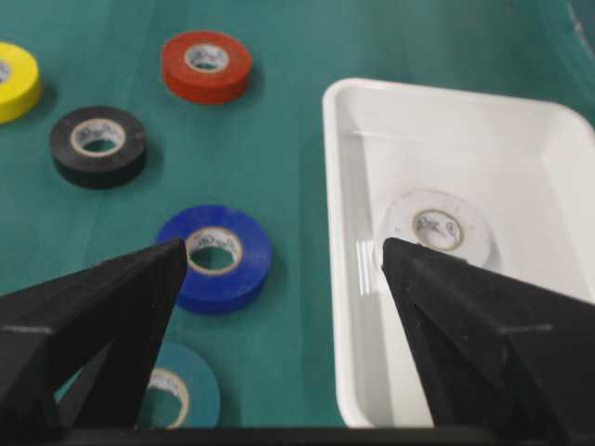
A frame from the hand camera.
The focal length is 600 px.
Range to the black tape roll near (85, 167) (mm)?
=> 396
Determine whether the black tape roll near (85, 167) is narrower than 30 millimetres. True or false?
=> False.
